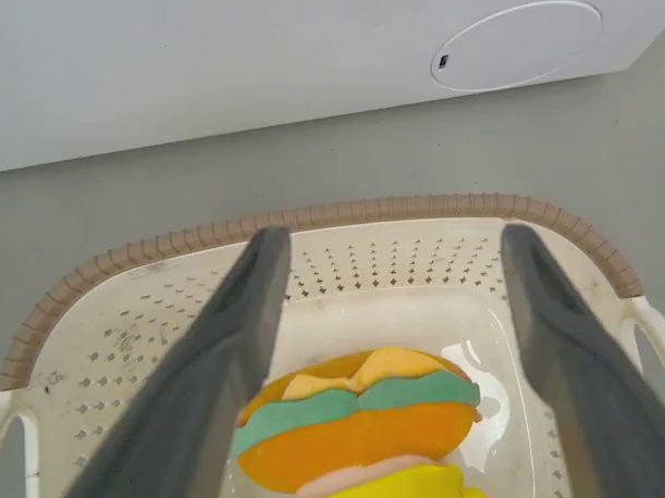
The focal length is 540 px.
Is there a cream basket in this image?

Yes.

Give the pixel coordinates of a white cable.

The camera can't see the white cable from here.

Please compute the straight-line distance between the surface at (x=171, y=36) and the surface at (x=648, y=194). (Unit: centimetres)

37.2 cm.

Does the surface at (x=144, y=60) or the surface at (x=381, y=119) sit farther from the camera?

The surface at (x=381, y=119).

